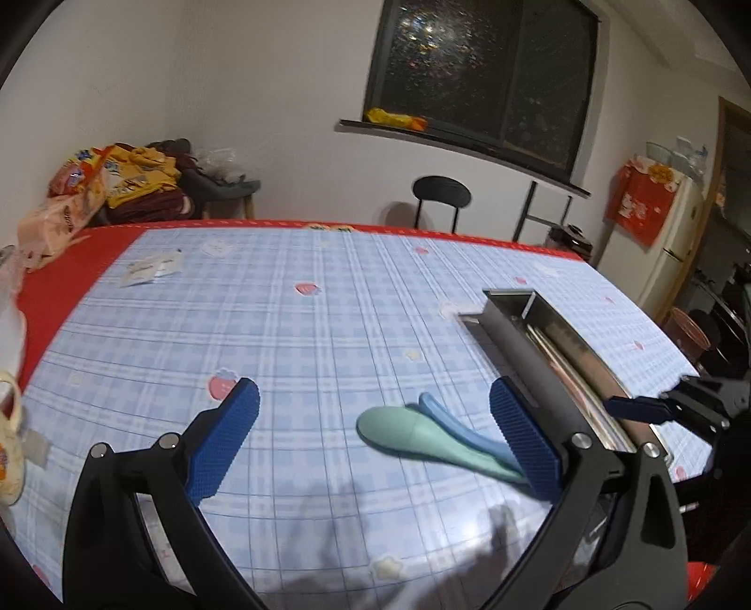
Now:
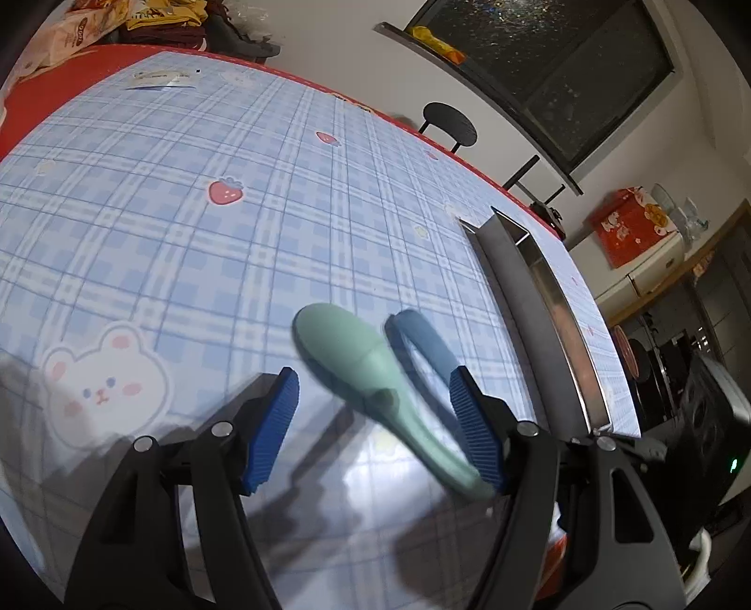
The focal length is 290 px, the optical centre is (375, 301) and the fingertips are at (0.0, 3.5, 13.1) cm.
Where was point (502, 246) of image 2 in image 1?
[506, 328]
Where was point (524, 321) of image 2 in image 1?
[545, 395]
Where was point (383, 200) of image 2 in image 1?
[369, 337]
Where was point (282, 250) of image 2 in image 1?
[277, 430]
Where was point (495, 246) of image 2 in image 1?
[500, 329]
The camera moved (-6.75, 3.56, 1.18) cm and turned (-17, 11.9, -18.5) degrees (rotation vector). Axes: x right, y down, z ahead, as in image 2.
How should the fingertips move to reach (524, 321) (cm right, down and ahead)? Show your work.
Same point in image 1: (545, 395)
Lens distortion: noticeable, but triangulation still works here
With the camera's turn undone = (545, 395) rotated by (17, -11.9, 18.5) degrees = (445, 336)
Parallax in x = 445 - 524 = -79 px
Pixels from centre = 445 - 375 = 70 px
Depth = (focal length * move right - pixels from centre * move ahead) / parallax = (290 * (-6.75) - 70 * 1.18) / (-79) = (-1957.5 - 82.6) / (-79) = -2040.1 / (-79) = 25.8 cm
Right of the camera ≈ 14.7 cm
Down from the camera ≈ 2.0 cm
From the fingertips = (right, down, depth) - fingertips = (14.7, 2.0, 25.8) - (0.0, 3.5, 13.1) = (14.7, -1.5, 12.7) cm
Would closing now pinch that exact spot? no
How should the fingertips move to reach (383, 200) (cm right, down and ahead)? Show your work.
Same point in image 1: (369, 337)
Lens distortion: small
With the camera's turn undone = (369, 337) rotated by (17, -11.9, 18.5) degrees = (310, 237)
Parallax in x = 310 - 383 = -73 px
Pixels from centre = 310 - 375 = -65 px
Depth = (focal length * move right - pixels from centre * move ahead) / parallax = (290 * (-6.75) - (-65) * 1.18) / (-73) = (-1957.5 - (-76.7)) / (-73) = -1880.8 / (-73) = 25.8 cm
Right of the camera ≈ 0.7 cm
Down from the camera ≈ -9.4 cm
From the fingertips = (right, down, depth) - fingertips = (0.7, -9.4, 25.8) - (0.0, 3.5, 13.1) = (0.7, -12.9, 12.7) cm
Would closing now pinch that exact spot? no
